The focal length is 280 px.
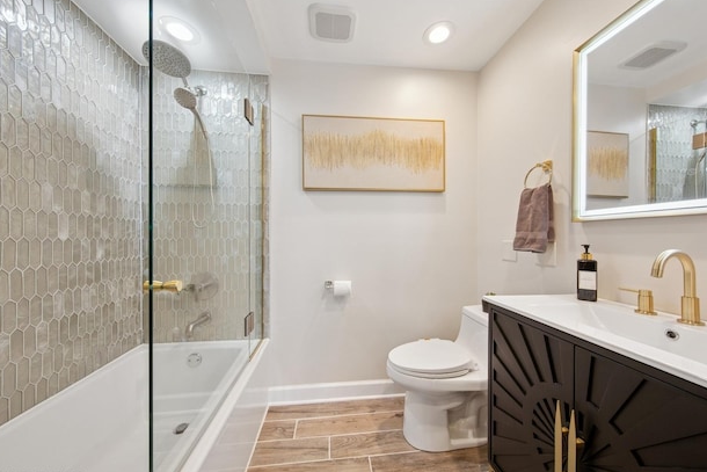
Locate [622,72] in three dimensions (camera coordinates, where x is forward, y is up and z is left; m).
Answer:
(1.04, 0.61, -1.01)

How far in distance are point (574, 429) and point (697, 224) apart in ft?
2.30

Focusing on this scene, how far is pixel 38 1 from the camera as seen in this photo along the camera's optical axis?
1.11 meters

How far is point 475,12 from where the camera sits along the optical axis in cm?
147

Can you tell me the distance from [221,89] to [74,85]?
1.97 ft

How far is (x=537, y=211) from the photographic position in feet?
4.39

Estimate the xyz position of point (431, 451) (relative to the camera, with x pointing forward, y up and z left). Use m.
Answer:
(1.39, -1.10, -0.40)

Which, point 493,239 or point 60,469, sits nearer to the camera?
point 60,469

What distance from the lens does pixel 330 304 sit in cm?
188

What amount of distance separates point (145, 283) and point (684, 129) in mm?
1761

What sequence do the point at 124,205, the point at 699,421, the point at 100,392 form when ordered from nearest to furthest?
the point at 699,421 → the point at 100,392 → the point at 124,205

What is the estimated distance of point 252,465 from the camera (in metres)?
1.32

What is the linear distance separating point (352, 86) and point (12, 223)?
5.83 ft

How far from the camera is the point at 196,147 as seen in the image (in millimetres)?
1248

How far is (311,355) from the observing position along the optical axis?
1.87m

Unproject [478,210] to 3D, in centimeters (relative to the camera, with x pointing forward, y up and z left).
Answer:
(196, 18, -88)

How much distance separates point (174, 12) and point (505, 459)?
2.09 metres

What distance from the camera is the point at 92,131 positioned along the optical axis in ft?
4.43

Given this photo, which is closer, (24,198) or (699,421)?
(699,421)

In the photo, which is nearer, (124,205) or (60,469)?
(60,469)

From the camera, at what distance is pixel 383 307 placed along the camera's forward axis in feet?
6.27

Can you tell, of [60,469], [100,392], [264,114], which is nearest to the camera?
[60,469]

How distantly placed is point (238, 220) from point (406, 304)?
1211mm
